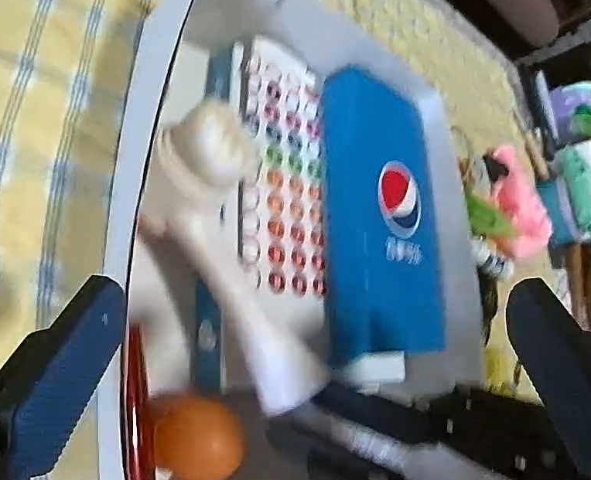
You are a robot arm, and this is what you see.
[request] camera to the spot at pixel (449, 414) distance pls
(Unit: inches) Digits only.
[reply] 7.2
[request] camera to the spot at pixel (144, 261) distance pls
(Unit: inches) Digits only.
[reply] 8.0
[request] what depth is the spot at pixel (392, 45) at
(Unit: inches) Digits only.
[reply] 16.1
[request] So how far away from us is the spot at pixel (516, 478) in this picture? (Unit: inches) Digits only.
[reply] 6.0
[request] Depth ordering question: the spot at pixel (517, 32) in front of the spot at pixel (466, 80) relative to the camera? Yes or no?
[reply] No
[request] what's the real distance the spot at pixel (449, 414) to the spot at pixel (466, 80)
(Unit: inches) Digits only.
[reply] 18.0
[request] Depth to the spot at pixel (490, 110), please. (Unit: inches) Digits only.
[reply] 22.2
